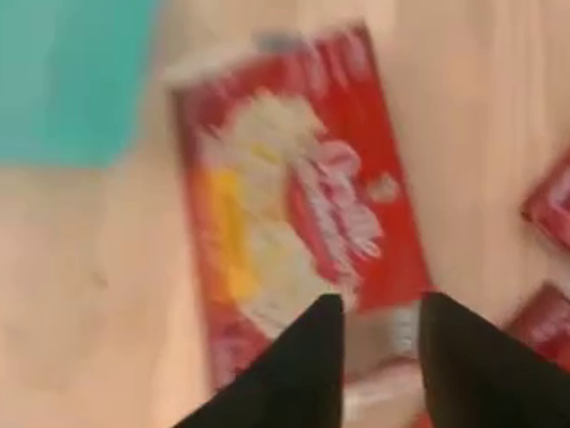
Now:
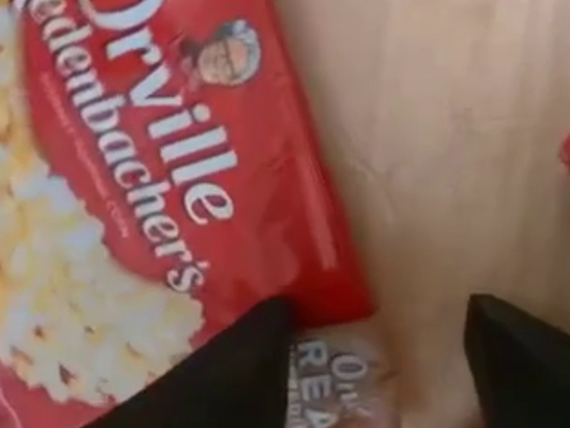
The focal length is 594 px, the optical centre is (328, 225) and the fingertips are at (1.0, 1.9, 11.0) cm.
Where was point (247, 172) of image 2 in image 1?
[387, 237]
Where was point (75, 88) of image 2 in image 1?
[310, 198]
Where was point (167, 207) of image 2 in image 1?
[346, 250]
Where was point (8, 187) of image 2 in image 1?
[266, 242]
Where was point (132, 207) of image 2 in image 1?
[329, 250]
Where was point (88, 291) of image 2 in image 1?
[301, 287]
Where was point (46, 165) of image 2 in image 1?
[292, 229]
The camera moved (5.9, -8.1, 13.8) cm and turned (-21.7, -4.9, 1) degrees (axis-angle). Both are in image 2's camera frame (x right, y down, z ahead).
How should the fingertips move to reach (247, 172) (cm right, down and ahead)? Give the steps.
Same point in image 1: (387, 237)
Lens distortion: small
Corrected for the turn = (387, 237) rotated by (21.7, 4.9, -1) degrees = (443, -1)
Parallax in x = 443 - 247 = 196 px
Pixels from centre = 443 - 328 = 115 px
Depth = (focal length * move right - pixels from centre * move ahead) / parallax = (594 * 5.9 - 115 * 13.8) / 196 = (3504.6 - 1587) / 196 = 1917.6 / 196 = 9.8 cm
Right of the camera = (x - centre x) * depth / focal length = (247 - 328) * 9.8 / 594 = -1.3 cm
Down from the camera = (y - centre y) * depth / focal length = (172 - 225) * 9.8 / 594 = -0.9 cm
From the fingertips = (right, down, depth) - fingertips = (-1.3, -0.9, 9.8) - (1.0, 1.9, 11.0) = (-2.3, -2.8, -1.2) cm
Is that point where the fingertips would close? no
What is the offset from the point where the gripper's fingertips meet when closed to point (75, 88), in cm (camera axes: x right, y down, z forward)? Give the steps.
Same point in image 1: (310, 198)
Lens distortion: small
Corrected for the turn = (310, 198) rotated by (21.7, 4.9, -1) degrees = (360, -44)
Parallax in x = 360 - 75 = 285 px
Pixels from centre = 360 - 328 = 32 px
Depth = (focal length * move right - pixels from centre * move ahead) / parallax = (594 * 5.9 - 32 * 13.8) / 285 = (3504.6 - 441.6) / 285 = 3063 / 285 = 10.7 cm
Right of the camera = (x - centre x) * depth / focal length = (75 - 328) * 10.7 / 594 = -4.6 cm
Down from the camera = (y - centre y) * depth / focal length = (88 - 225) * 10.7 / 594 = -2.5 cm
From the fingertips = (right, down, depth) - fingertips = (-4.6, -2.5, 10.7) - (1.0, 1.9, 11.0) = (-5.6, -4.4, -0.3) cm
Is that point where the fingertips would close? no
